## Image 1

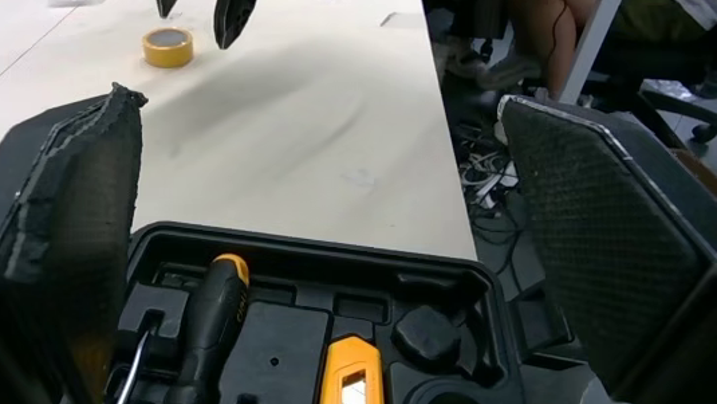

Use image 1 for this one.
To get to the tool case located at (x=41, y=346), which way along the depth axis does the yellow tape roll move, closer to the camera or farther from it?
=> closer
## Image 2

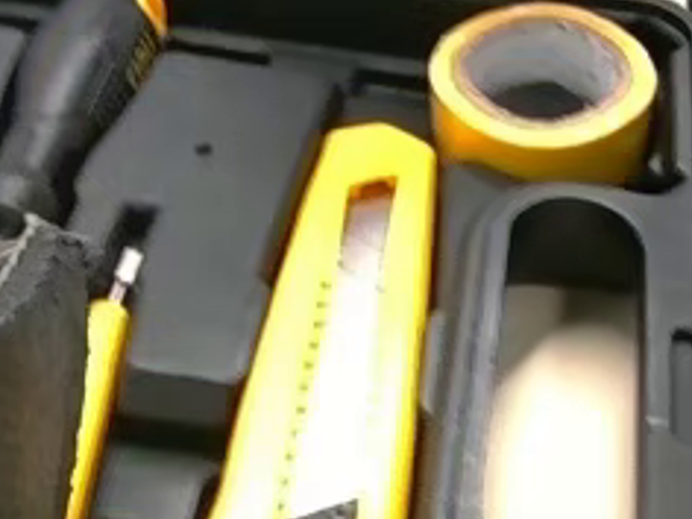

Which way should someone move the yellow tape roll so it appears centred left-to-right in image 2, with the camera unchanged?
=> left
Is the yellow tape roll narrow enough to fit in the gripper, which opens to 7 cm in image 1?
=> Yep
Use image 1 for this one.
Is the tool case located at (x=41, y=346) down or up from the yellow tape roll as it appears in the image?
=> down
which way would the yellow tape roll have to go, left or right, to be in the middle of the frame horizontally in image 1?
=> right
